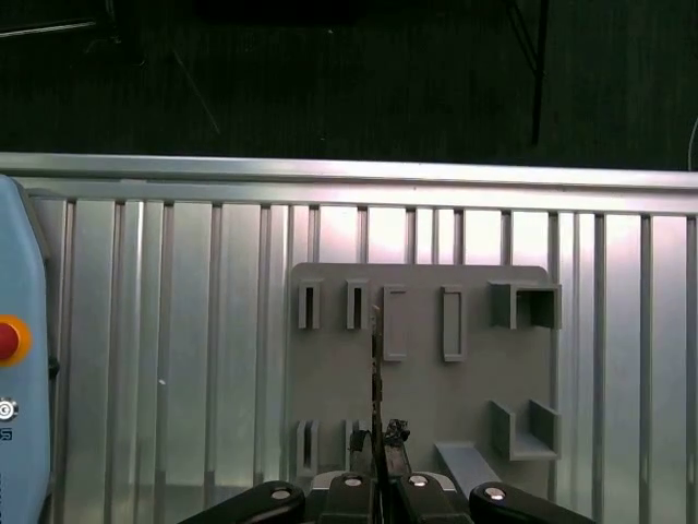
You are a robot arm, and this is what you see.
[INFO] sensor-to-grey holder plate at (x=436, y=405) distance (cm): 34.3
[INFO] camera proximity the spot at pixel (x=389, y=457) vs the spot at pixel (x=16, y=130): spot at pixel (x=389, y=457)
[INFO] nearest pick (the spot at pixel (x=669, y=358), the spot at pixel (x=614, y=165)): spot at pixel (x=669, y=358)
[INFO] distance camera to the spot at pixel (x=530, y=428) (cm): 34.0
[INFO] greater camera distance (the spot at pixel (x=603, y=316), the spot at pixel (x=514, y=107)): spot at pixel (x=514, y=107)
[INFO] the spot at pixel (x=389, y=457) to the grey holder plate at (x=436, y=405) straight line (cm): 21.6
